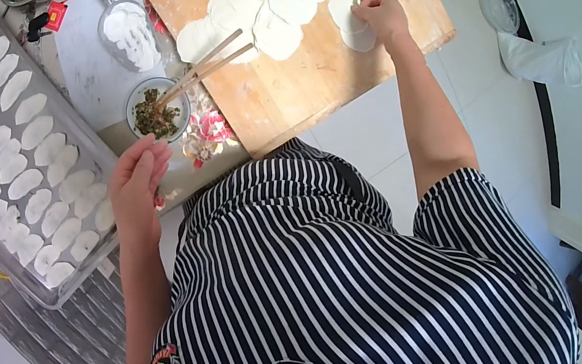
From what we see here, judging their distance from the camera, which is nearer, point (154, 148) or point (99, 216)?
point (154, 148)

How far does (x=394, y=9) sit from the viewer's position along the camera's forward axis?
0.411 meters

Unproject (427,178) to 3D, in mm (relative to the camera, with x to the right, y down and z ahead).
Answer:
(182, -3, 365)

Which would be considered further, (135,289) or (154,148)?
(154,148)

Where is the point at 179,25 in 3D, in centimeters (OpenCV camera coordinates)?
(-18.8, -27.2, 43.6)

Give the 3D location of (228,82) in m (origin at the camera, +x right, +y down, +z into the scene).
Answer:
(-0.105, -0.172, 0.483)

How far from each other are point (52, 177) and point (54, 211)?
0.072m

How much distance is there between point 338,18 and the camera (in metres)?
0.477

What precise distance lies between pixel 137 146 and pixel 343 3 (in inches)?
16.90

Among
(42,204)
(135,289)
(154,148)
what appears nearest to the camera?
(135,289)

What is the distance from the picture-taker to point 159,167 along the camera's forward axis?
0.397 m

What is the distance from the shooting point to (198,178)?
1.834ft

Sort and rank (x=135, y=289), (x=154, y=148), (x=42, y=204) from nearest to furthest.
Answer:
(x=135, y=289) → (x=154, y=148) → (x=42, y=204)

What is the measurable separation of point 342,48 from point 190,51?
0.273m

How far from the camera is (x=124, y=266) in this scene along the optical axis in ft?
1.030

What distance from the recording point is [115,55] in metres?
0.440

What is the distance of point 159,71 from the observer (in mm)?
492

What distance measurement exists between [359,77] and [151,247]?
0.452 meters

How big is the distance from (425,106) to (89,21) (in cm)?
62.2

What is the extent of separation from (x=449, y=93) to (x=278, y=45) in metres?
1.372

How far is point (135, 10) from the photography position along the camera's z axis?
0.426 meters

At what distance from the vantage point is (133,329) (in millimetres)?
309
